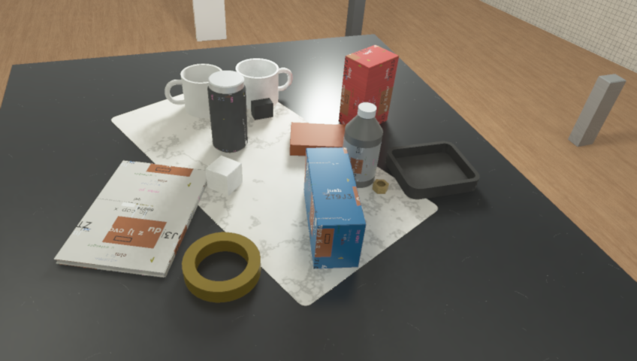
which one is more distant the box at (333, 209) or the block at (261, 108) The block.
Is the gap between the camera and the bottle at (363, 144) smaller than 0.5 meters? No.
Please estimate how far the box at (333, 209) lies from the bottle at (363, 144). 0.168 meters.
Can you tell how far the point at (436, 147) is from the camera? 0.941 meters.
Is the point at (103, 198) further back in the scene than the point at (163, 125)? No.
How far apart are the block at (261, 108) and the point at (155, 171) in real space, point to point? 0.267 meters.
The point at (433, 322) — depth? 0.649 meters.
